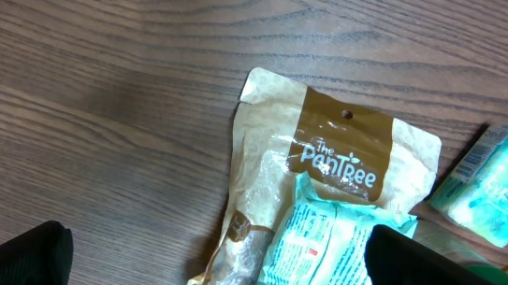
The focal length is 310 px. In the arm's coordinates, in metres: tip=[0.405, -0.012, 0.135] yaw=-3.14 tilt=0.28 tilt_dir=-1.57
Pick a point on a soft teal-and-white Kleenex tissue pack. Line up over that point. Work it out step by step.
Soft teal-and-white Kleenex tissue pack: pixel (471, 197)
Where the gripper would land: (212, 145)
Gap right in the image ≈ 0.182 m
Gap up in the image ≈ -0.029 m
Image right, in the arm's axes = (cos(yaw), sin(yaw)) = (cos(-3.14), sin(-3.14)) = (-1.000, -0.002)
Image up, in the arm's axes = (-sin(yaw), cos(yaw)) = (0.002, -1.000)
Move = gap right × image right + gap up × image up = 0.182 × (-1.000, -0.002) + (-0.029) × (0.002, -1.000) = (-0.182, 0.029) m
Goal = tip + move = (0.405, -0.012) + (-0.182, 0.029) = (0.223, 0.017) m
Length of the move = √((-0.182)² + 0.029²) = 0.184 m
Already lined up (within 0.02 m)? 0.184 ≥ 0.02, so no
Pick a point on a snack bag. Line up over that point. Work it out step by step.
Snack bag: pixel (367, 156)
Where the gripper would land: (212, 145)
Gap right in the image ≈ 0.107 m
Gap up in the image ≈ -0.001 m
Image right, in the arm's axes = (cos(yaw), sin(yaw)) = (cos(-3.14), sin(-3.14)) = (-1.000, -0.002)
Image up, in the arm's axes = (-sin(yaw), cos(yaw)) = (0.002, -1.000)
Move = gap right × image right + gap up × image up = 0.107 × (-1.000, -0.002) + (-0.001) × (0.002, -1.000) = (-0.107, 0.001) m
Goal = tip + move = (0.405, -0.012) + (-0.107, 0.001) = (0.298, -0.011) m
Length of the move = √((-0.107)² + 0.001²) = 0.107 m
Already lined up (within 0.02 m)? 0.107 ≥ 0.02, so no
